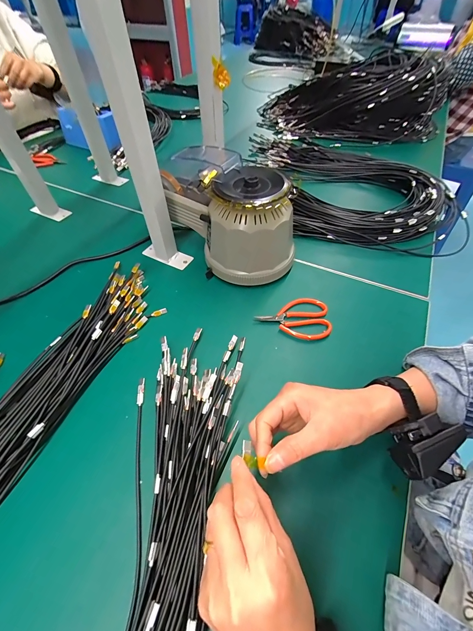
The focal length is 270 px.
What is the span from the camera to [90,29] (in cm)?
27.9

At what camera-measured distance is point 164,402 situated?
0.329 meters

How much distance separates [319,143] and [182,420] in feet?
3.034

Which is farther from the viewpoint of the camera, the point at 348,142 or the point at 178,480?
the point at 348,142

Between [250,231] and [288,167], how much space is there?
466 millimetres

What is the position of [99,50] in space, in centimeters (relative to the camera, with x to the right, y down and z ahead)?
(-14.7, -28.4, 28.9)

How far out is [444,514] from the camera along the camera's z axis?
0.218m

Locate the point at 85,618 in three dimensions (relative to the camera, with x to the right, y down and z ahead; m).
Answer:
(-0.139, 0.280, 0.249)

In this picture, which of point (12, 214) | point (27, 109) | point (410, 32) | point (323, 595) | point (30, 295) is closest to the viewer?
point (323, 595)

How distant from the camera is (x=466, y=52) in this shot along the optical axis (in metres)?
1.049

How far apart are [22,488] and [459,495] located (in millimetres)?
433

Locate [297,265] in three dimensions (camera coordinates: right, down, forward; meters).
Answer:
(0.114, -0.094, 0.504)

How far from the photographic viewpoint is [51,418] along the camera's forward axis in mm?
321

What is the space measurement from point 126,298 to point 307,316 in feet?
0.942

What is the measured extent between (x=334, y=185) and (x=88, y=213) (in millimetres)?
610

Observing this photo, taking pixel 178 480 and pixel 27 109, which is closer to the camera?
pixel 178 480

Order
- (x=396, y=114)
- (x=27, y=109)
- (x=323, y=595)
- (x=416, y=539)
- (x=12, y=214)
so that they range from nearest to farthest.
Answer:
(x=323, y=595) < (x=416, y=539) < (x=12, y=214) < (x=396, y=114) < (x=27, y=109)

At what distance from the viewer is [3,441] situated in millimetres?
296

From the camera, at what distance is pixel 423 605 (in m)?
0.196

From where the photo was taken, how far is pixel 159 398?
13.22 inches

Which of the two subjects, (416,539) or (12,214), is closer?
(416,539)

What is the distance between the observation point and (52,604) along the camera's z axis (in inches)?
9.94

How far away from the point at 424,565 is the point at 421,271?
0.453 metres
